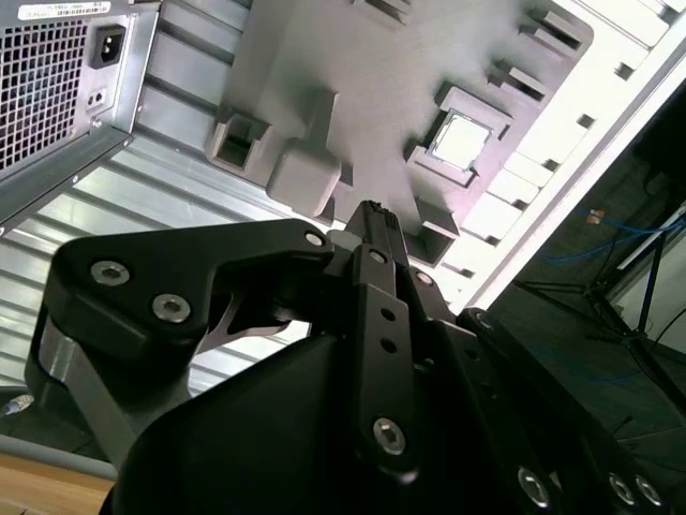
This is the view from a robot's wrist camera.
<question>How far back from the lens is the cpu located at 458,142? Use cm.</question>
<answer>31.4 centimetres</answer>
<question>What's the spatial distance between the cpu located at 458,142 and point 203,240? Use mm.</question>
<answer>261 millimetres</answer>
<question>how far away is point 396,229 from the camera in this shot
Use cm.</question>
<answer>16.0 centimetres</answer>
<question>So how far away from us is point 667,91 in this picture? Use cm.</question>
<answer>31.2 centimetres</answer>
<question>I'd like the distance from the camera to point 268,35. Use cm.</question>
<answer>29.1 centimetres</answer>
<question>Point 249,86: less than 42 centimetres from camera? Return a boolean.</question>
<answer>true</answer>
